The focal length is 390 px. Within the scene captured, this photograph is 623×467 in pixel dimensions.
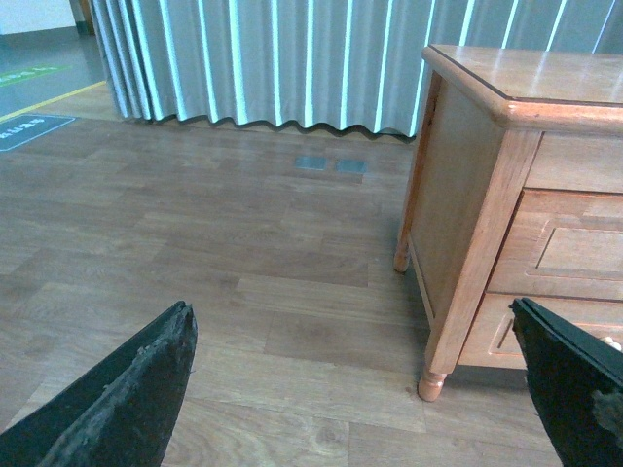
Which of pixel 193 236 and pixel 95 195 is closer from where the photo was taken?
pixel 193 236

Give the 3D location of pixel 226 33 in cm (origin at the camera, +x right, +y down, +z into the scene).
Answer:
(-39.3, -95.4, 179.1)

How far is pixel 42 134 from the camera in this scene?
1921 mm

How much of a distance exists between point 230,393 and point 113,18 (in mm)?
1860

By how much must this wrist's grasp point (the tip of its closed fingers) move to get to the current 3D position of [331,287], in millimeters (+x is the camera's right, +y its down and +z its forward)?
(40, 101, 853)

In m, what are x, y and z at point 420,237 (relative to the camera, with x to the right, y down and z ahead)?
(0.228, -0.002, 0.812)

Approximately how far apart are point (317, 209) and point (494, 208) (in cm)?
87.6

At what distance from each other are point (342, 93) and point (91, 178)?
118.6cm

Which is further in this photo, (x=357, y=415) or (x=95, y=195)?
(x=95, y=195)

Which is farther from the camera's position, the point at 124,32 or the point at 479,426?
the point at 124,32

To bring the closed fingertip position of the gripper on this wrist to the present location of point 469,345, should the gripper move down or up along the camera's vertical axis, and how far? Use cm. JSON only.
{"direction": "down", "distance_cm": 14.4}

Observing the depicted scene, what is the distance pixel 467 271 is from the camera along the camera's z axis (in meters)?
0.506

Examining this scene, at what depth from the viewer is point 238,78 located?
6.217 feet

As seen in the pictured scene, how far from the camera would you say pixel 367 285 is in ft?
3.167

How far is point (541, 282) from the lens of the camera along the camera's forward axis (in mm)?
510

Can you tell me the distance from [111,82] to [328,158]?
1223 mm

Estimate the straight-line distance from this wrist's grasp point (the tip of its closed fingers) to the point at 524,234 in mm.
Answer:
446

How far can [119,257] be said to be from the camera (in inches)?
41.08

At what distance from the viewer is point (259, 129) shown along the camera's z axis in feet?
6.741

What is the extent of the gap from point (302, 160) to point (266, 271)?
816 mm

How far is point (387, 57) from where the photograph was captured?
71.11 inches

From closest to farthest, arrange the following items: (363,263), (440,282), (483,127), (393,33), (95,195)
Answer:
(483,127) → (440,282) → (363,263) → (95,195) → (393,33)

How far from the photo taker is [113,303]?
2.921 ft

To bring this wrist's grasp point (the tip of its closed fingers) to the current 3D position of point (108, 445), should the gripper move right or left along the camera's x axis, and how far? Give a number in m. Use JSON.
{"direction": "left", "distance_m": 0.044}

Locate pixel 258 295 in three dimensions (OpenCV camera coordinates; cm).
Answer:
(-12.5, 13.4, 92.5)

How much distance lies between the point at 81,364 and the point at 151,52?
1.657 meters

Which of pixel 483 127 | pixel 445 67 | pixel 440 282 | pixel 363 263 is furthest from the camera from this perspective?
pixel 363 263
